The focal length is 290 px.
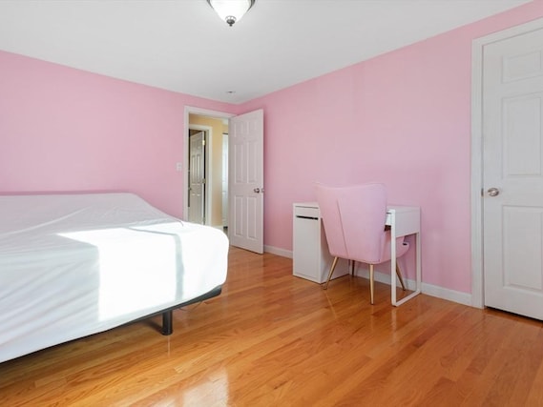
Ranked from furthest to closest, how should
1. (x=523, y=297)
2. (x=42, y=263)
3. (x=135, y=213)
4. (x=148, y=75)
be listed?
(x=148, y=75) → (x=135, y=213) → (x=523, y=297) → (x=42, y=263)

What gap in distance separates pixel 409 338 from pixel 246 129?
3279 mm

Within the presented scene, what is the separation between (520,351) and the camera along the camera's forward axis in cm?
169

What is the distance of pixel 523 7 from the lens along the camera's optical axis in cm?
209

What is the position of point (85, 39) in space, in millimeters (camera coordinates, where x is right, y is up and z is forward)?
(-1626, 1432, 2427)

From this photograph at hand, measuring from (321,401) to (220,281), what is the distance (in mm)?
873

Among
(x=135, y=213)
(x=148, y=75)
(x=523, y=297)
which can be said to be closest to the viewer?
(x=523, y=297)

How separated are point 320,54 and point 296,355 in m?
2.62

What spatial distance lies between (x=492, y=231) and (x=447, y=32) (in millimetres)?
1646

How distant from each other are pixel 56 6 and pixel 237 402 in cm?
276

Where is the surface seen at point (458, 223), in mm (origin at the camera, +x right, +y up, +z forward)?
(1522, -163, 2413)

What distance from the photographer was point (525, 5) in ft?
6.85

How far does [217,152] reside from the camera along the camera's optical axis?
5841mm

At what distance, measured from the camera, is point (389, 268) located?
2.84 m

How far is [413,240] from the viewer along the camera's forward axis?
8.90ft

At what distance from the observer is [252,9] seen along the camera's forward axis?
6.79 ft

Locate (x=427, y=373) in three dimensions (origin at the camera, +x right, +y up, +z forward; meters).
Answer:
(0.77, -0.85, 1.47)

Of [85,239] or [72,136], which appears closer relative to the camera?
[85,239]

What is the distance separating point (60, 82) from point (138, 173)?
1214 millimetres

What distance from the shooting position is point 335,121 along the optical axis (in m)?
3.24

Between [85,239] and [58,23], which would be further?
[58,23]

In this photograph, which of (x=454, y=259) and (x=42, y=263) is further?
(x=454, y=259)

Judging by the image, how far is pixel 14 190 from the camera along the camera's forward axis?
8.75 ft
